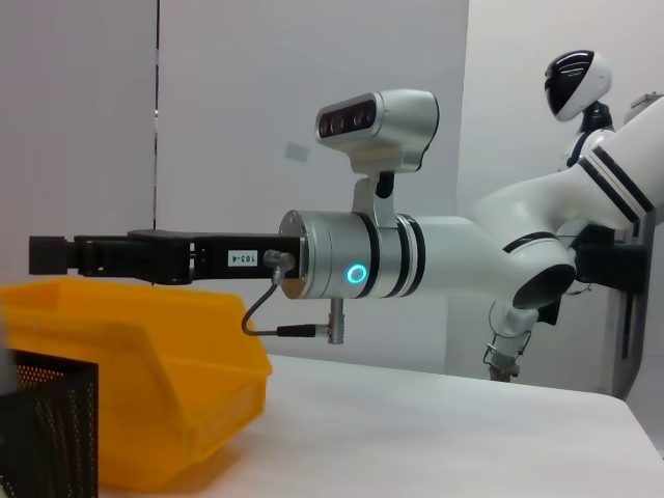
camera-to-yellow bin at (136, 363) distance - 415 millimetres.
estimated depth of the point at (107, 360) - 423 millimetres.
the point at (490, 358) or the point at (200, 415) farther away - The point at (490, 358).
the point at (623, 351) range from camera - 1882 millimetres.
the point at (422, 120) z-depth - 441 millimetres.
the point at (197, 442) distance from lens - 420 millimetres.
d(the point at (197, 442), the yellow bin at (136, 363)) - 66 millimetres.
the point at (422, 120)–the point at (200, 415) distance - 251 millimetres.
